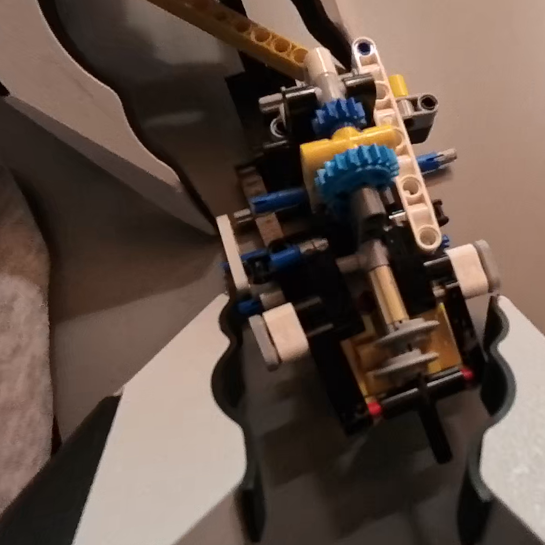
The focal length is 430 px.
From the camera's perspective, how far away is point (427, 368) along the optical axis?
109 millimetres

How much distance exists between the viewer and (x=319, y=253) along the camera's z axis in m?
0.121

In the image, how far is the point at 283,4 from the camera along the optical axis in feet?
0.680

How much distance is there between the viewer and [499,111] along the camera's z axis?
0.175 m

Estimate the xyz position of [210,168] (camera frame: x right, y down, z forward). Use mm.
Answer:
(-20, -38, 182)

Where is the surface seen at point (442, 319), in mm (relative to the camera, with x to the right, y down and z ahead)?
(49, 14, 116)

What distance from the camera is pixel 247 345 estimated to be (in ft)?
0.505

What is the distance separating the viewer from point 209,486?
7.0 centimetres

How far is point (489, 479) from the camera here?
0.203 feet

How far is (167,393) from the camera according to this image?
0.306 ft

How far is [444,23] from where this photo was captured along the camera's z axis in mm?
195
